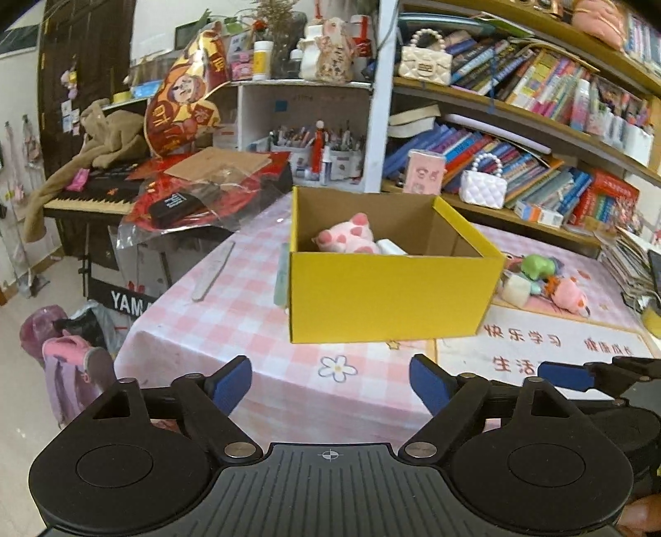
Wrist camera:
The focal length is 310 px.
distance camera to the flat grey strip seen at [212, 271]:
45 cm
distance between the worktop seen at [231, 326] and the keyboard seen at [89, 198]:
79 cm
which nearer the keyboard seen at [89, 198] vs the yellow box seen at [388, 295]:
The yellow box
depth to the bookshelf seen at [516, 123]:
68 cm
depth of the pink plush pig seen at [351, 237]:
44 cm
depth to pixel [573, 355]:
35 cm
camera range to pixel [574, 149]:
68 cm
